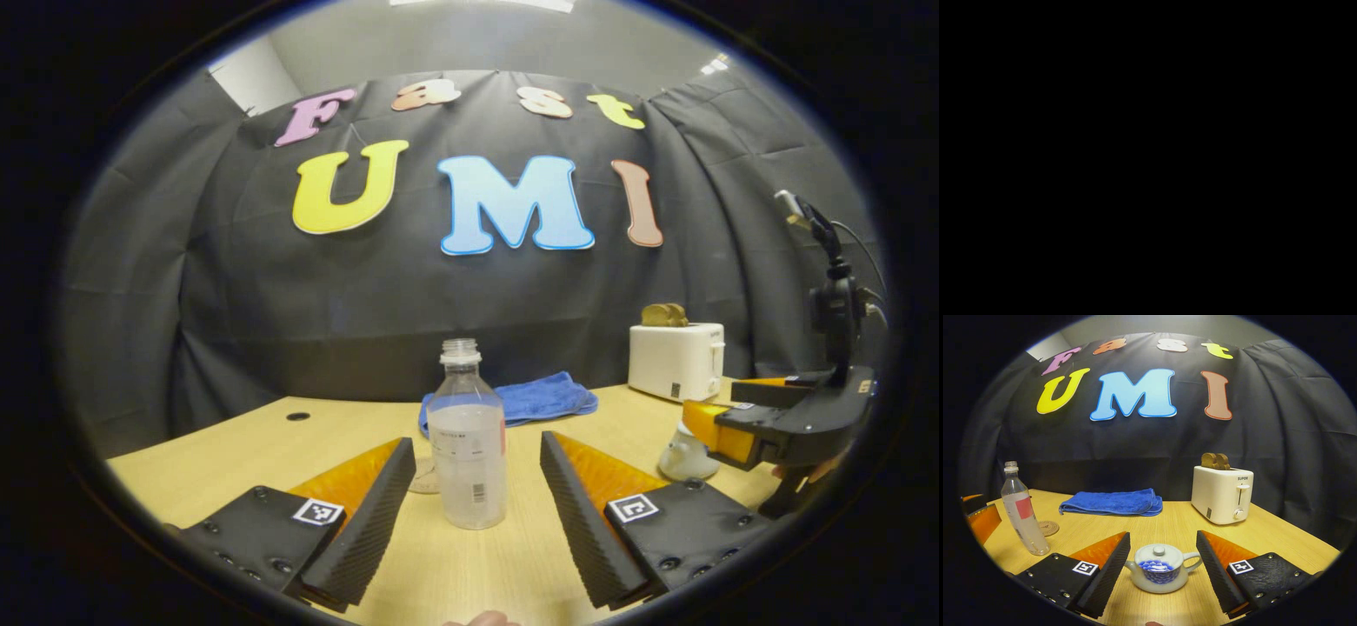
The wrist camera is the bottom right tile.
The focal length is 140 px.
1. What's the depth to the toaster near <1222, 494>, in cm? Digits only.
29.5
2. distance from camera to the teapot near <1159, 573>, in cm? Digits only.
10.6
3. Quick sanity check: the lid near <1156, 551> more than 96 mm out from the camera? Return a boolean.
True
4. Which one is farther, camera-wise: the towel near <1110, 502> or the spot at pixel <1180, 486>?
spot at pixel <1180, 486>
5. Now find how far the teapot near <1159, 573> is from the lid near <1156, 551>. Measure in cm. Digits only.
3.0
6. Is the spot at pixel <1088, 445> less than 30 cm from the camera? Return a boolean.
False
